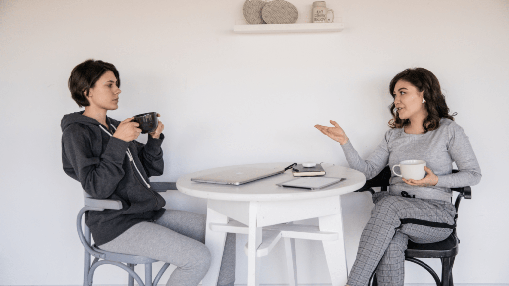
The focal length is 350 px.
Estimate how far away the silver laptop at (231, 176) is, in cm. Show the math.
Endpoints: (191, 180), (284, 169)
True size: about 37.6 cm
Size in the image = sqrt((284 - 191)^2 + (180 - 169)^2) = 94 px
Depth = focal length * true size / size in the image = 350 * 37.6 / 94 = 140.0 cm
